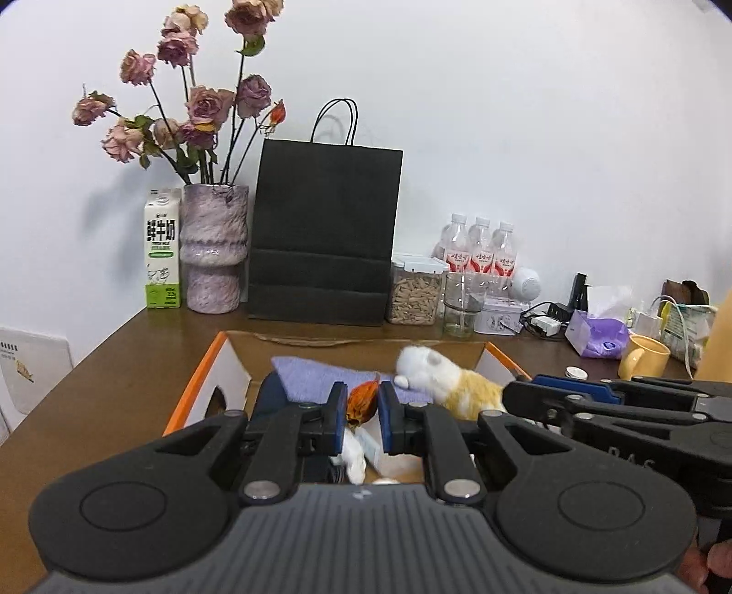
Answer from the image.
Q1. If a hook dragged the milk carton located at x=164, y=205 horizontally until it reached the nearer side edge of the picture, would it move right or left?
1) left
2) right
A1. 1

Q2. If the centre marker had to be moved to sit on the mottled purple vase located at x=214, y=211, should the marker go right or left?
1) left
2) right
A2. 1

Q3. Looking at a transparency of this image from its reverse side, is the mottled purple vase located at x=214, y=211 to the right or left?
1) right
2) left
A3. 1

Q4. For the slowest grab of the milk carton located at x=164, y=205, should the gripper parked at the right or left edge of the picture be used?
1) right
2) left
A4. 1

